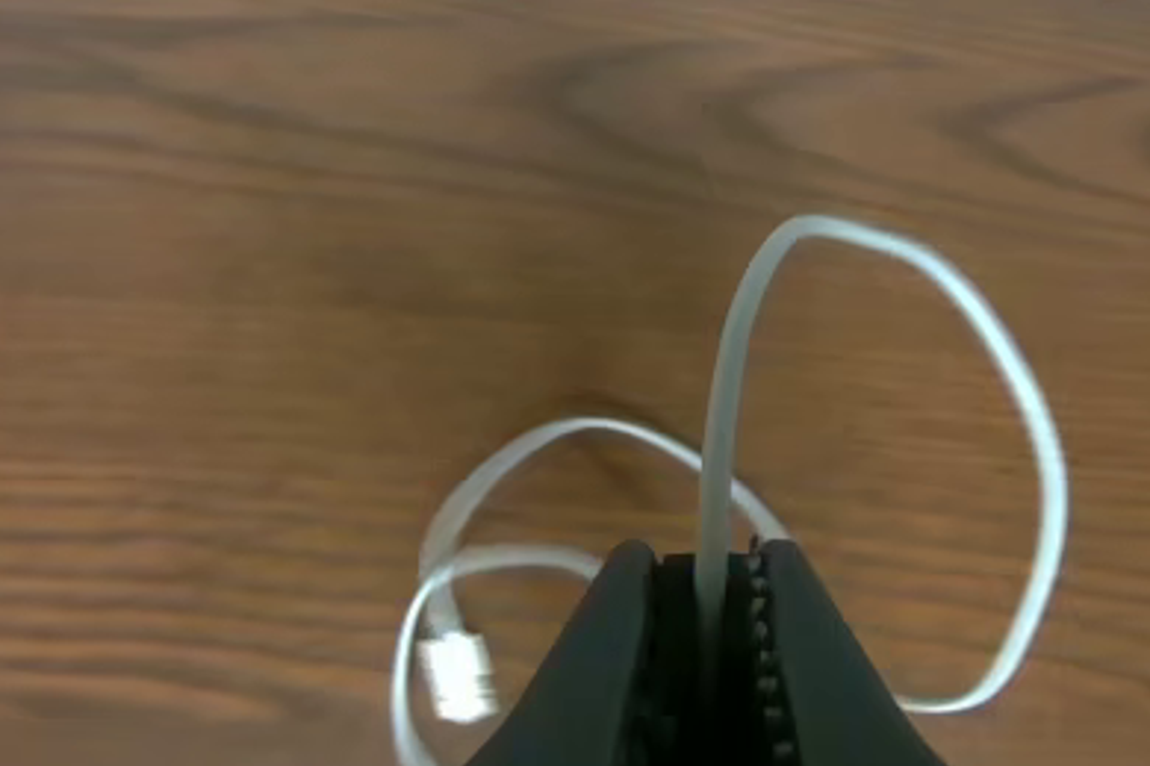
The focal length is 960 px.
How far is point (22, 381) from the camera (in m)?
0.343
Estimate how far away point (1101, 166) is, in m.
0.448
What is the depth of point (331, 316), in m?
0.368
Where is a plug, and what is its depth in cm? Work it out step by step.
Location: (455, 664)
Endpoints: (446, 636), (474, 719)
Size in the image = sqrt((474 - 446)^2 + (719 - 636)^2) = 88 px
Physical size ≈ 2.8 cm
Distance from the camera = focal length * physical size / size in the image = 960 * 2.8 / 88 = 30.5 cm
